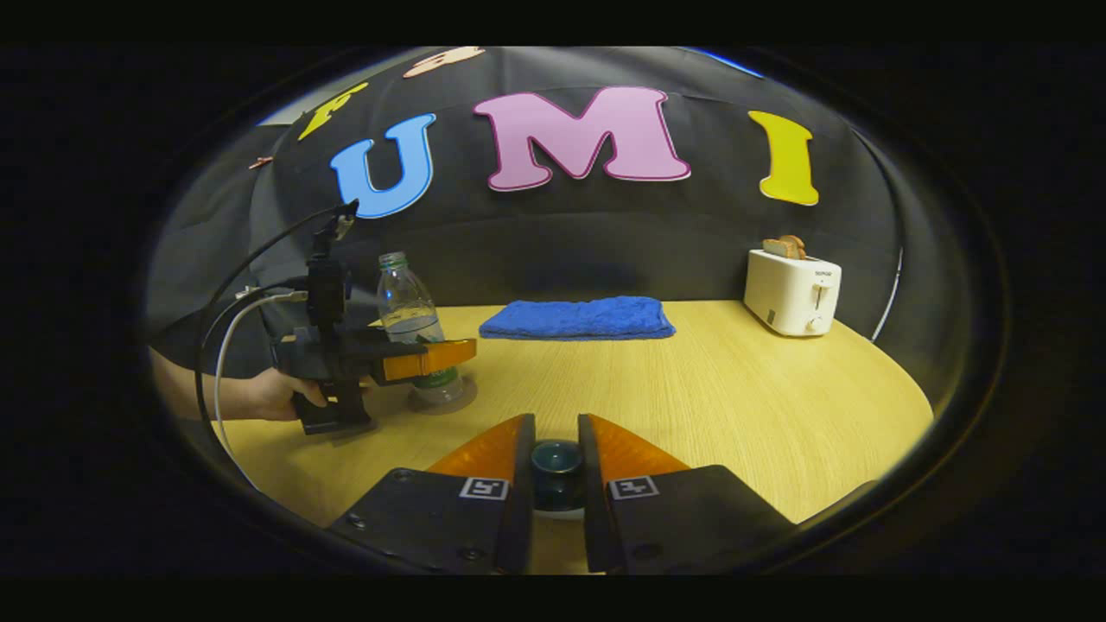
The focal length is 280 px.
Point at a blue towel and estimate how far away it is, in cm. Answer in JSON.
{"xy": [624, 316], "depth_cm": 54.2}
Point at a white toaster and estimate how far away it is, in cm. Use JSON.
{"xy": [785, 305], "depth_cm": 37.2}
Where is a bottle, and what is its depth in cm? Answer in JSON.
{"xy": [409, 316], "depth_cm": 27.1}
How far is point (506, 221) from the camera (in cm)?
58.6
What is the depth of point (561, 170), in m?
0.51
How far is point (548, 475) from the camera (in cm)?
9.6
